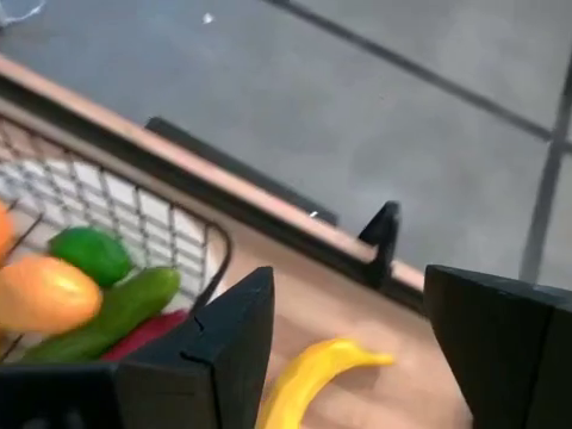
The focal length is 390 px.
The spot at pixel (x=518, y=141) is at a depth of 167.4cm.
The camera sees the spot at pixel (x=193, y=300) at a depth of 37.7cm.
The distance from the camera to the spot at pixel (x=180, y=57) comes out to 164.2cm.
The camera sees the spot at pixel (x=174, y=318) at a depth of 34.3cm.
